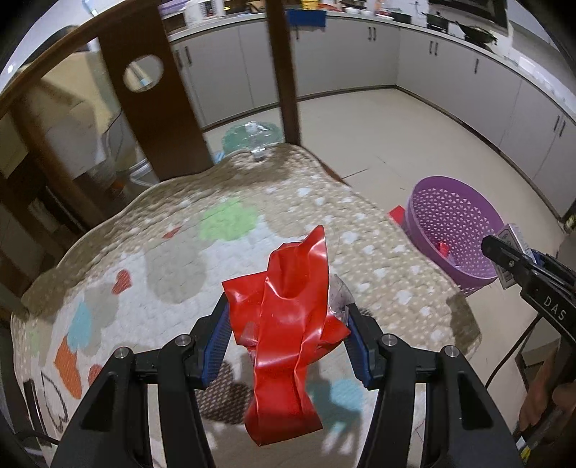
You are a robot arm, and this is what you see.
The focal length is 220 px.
- the spot at 470,207 camera depth (m): 0.323
- measured depth of the spot at 219,385 (m): 0.176
- farther from viewpoint the spot at 179,94 vs the spot at 438,212: spot at 438,212
- closer: the spot at 367,223 or the spot at 270,427: spot at 270,427
- depth of the spot at 170,84 (m): 0.204
